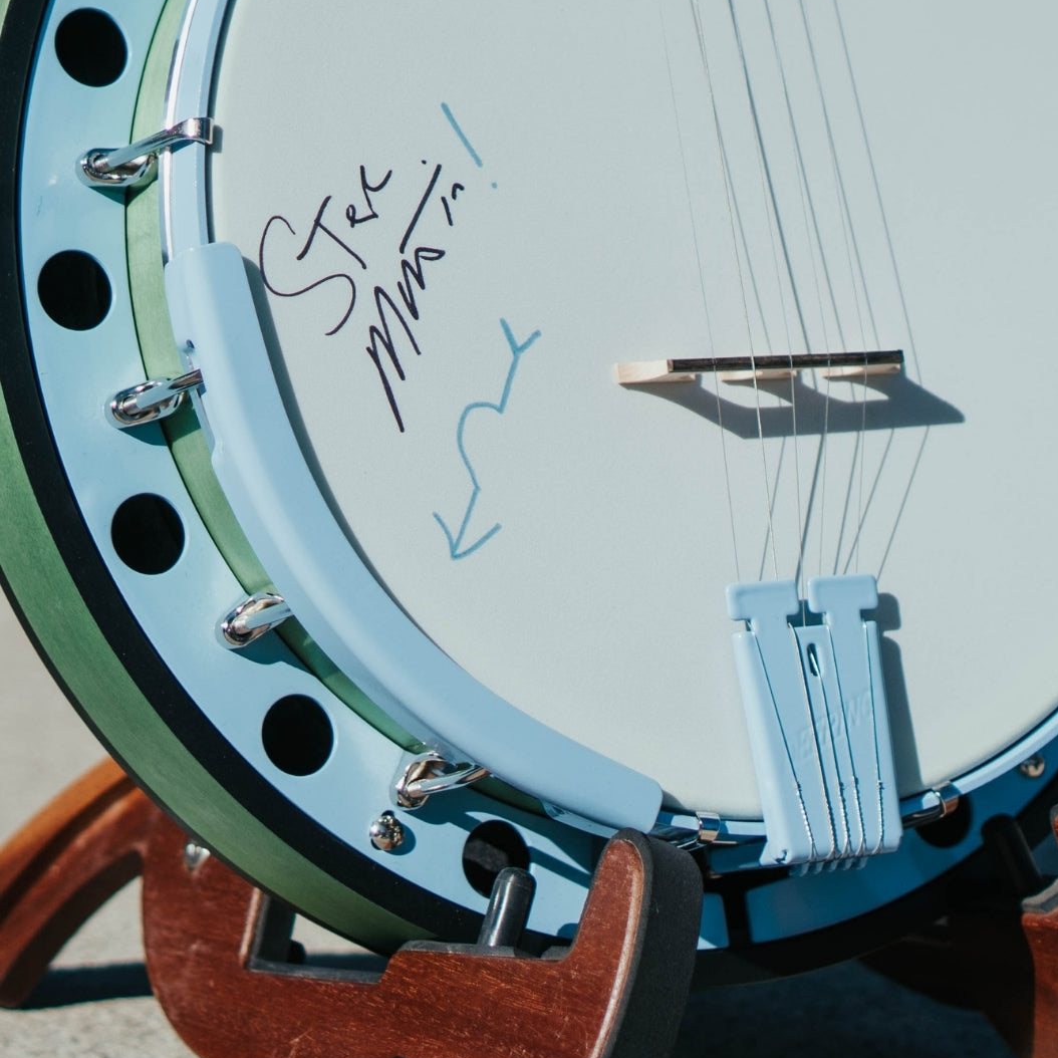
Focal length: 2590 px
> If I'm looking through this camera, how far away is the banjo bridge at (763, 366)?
Approximately 64.9 cm.
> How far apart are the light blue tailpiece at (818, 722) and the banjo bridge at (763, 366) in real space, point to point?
Approximately 8.9 cm.
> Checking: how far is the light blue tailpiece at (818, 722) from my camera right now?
Approximately 63.1 cm.
